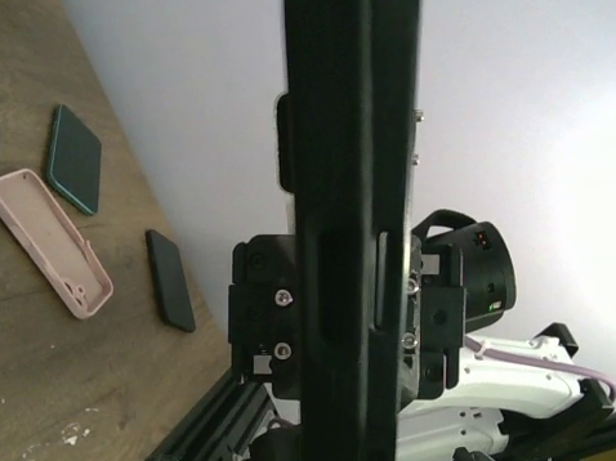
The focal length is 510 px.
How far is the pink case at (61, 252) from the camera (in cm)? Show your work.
Actual size ≈ 15.4 cm
Edge pixels: (4, 177), (101, 305)
Size in the image = √((101 - 4)² + (305 - 177)²) = 161 px
Distance = focal length · actual size / size in the image = 510 · 15.4 / 161 = 48.8 cm
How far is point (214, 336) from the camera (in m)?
0.78
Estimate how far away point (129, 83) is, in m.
0.80
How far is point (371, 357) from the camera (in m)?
0.09
